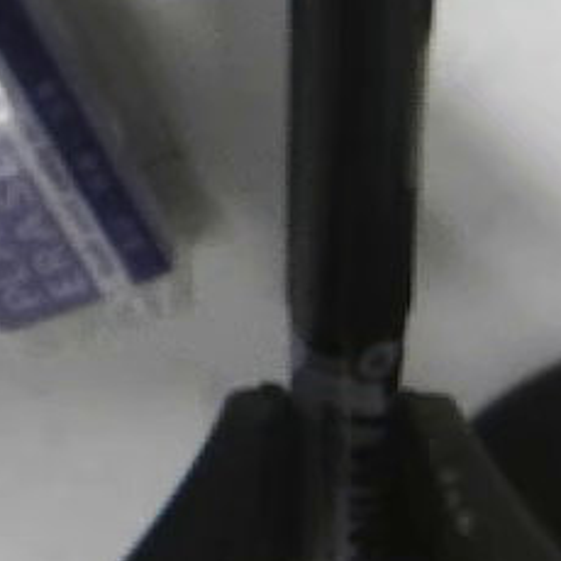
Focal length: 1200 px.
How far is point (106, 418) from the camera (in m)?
0.148
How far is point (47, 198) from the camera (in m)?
0.102
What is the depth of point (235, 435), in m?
0.106
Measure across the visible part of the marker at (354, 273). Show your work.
Real size: about 1.0 cm
Opposite edges: (288, 270), (410, 277)
Apparent size = sqrt((410 - 288)^2 + (277 - 270)^2) = 122 px
